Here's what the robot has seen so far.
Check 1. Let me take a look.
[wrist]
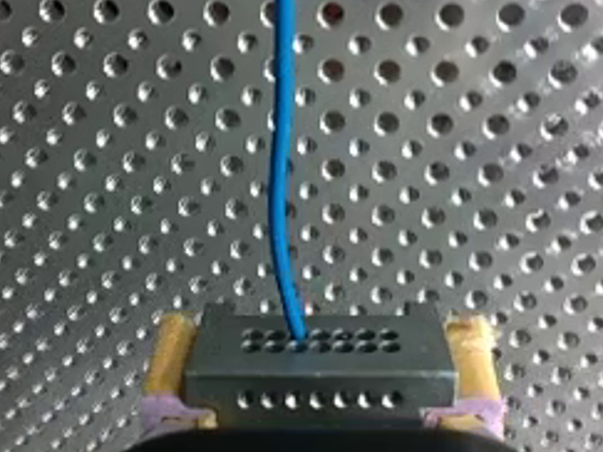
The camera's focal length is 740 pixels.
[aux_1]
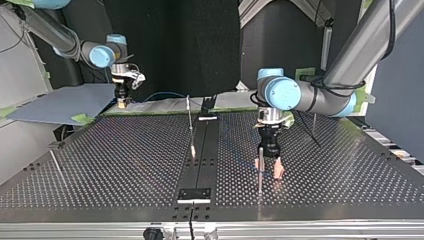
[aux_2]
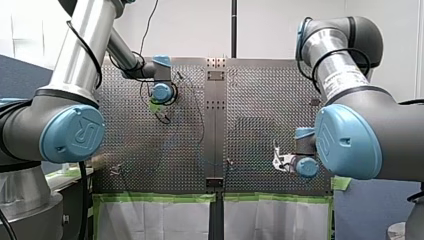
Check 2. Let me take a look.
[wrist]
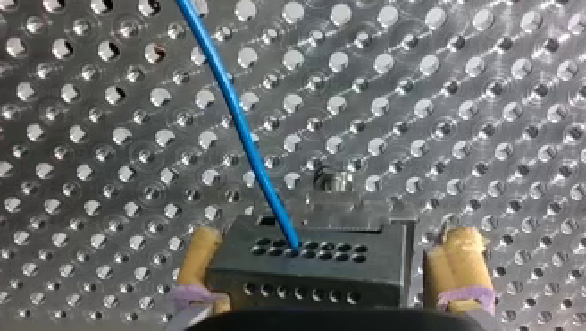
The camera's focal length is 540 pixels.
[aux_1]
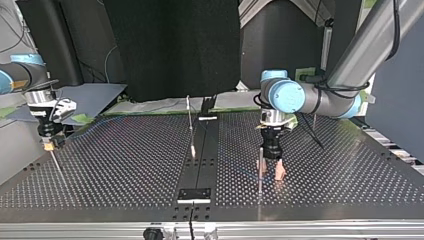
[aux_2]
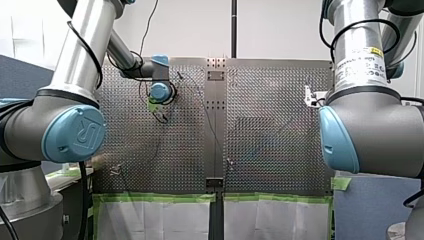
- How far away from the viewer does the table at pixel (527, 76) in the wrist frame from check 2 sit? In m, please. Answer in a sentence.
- The depth is 0.232 meters.
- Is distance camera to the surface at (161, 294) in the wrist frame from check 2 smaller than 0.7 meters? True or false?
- true
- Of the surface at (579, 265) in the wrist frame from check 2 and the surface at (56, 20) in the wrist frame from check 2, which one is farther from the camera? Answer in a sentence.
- That's the surface at (579, 265) in the wrist frame from check 2.
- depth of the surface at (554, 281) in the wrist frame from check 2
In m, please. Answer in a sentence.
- The camera is 0.281 meters from the surface at (554, 281) in the wrist frame from check 2.
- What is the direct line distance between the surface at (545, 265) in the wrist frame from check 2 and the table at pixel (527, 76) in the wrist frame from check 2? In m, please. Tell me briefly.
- Somewhere around 0.107 meters.
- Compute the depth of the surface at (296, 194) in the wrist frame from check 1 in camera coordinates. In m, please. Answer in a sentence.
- The surface at (296, 194) in the wrist frame from check 1 sits about 0.298 meters away.
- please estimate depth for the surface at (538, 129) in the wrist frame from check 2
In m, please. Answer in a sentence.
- It's roughly 0.243 meters from the lens.
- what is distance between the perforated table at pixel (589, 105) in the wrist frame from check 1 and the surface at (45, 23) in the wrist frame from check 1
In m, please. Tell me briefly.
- Roughly 0.197 meters in a straight line.
